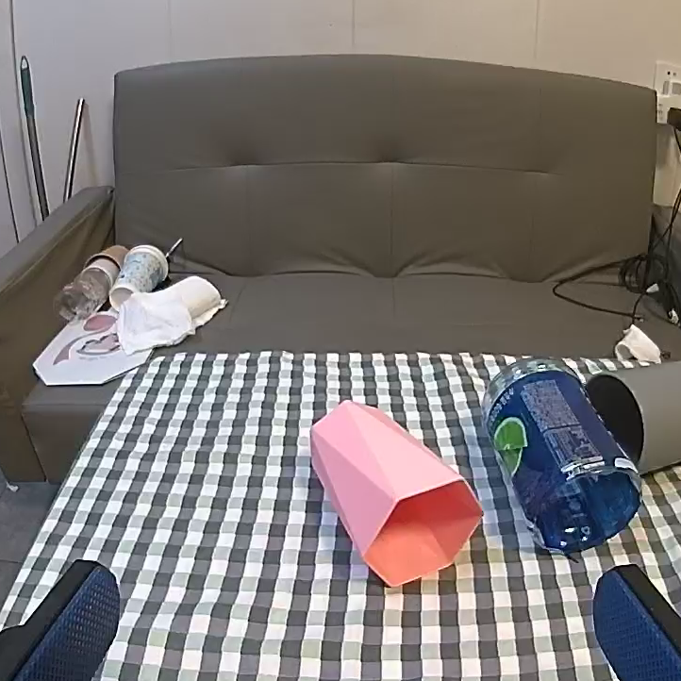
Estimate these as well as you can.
### To guard the pink faceted cup at (391, 503) against a sideways collision with the grey cup at (665, 413), on which side of the pink faceted cup at (391, 503) should a bumper go, right or left?
right

### Between the claim that the pink faceted cup at (391, 503) is further left than the grey cup at (665, 413) and the claim that the grey cup at (665, 413) is further left than the pink faceted cup at (391, 503), which is mistaken, the first claim or the second claim?
the second claim

